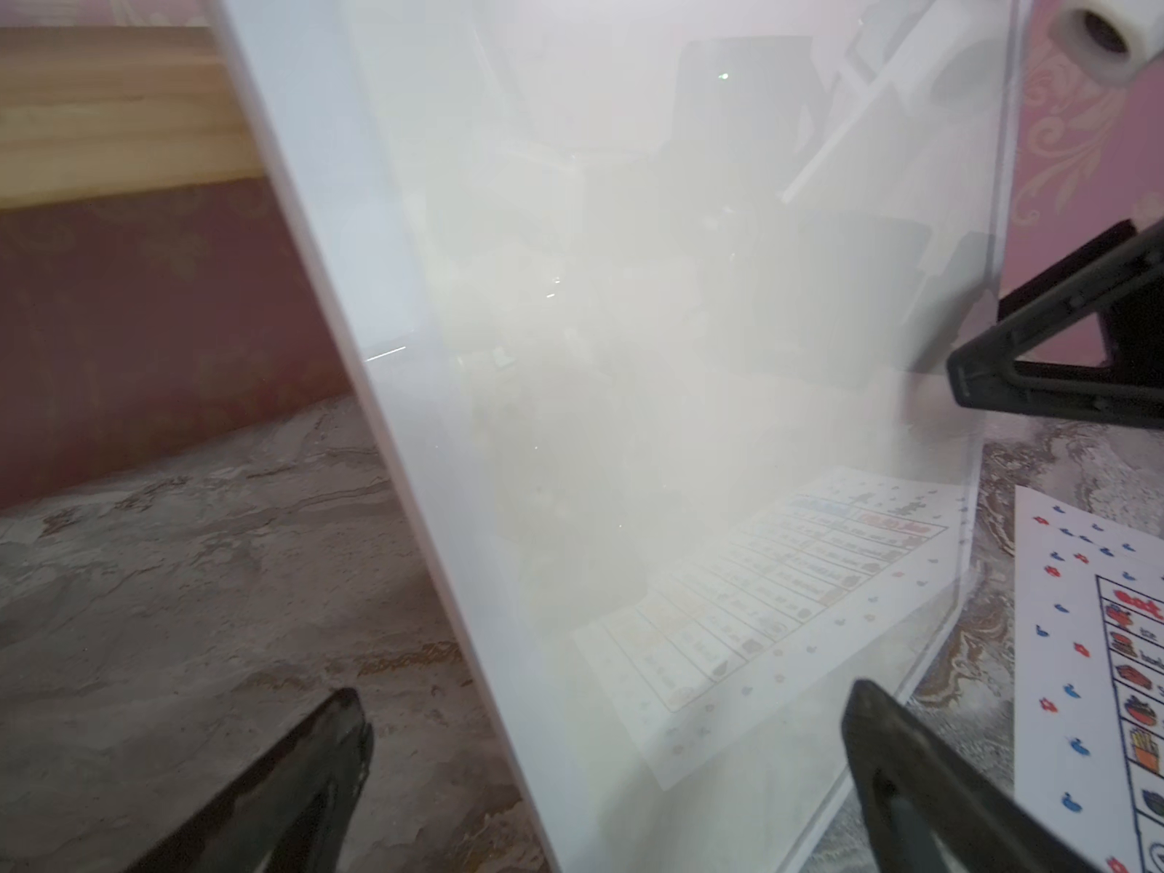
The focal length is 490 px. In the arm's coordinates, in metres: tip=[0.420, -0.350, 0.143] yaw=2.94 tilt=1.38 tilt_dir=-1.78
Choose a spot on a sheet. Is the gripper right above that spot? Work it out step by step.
Sheet: at (1162, 644)
Going straight down, the gripper lands at: (600, 777)
Gap right in the image ~ 0.290 m
Gap up in the image ~ 0.089 m
Image right, in the arm's axes = (cos(yaw), sin(yaw)) = (cos(2.94), sin(2.94)) = (-0.980, 0.200)
Image up, in the arm's axes = (-sin(yaw), cos(yaw)) = (-0.200, -0.980)
Move = gap right * image right + gap up * image up = 0.290 * (-0.980, 0.200) + 0.089 * (-0.200, -0.980) = (-0.302, -0.029) m
Goal = tip + move = (0.420, -0.350) + (-0.302, -0.029) = (0.118, -0.379) m
Length of the move = sqrt((-0.302)**2 + (-0.029)**2) = 0.303 m
Lined up (within 0.02 m)? 0.303 >= 0.02, so no
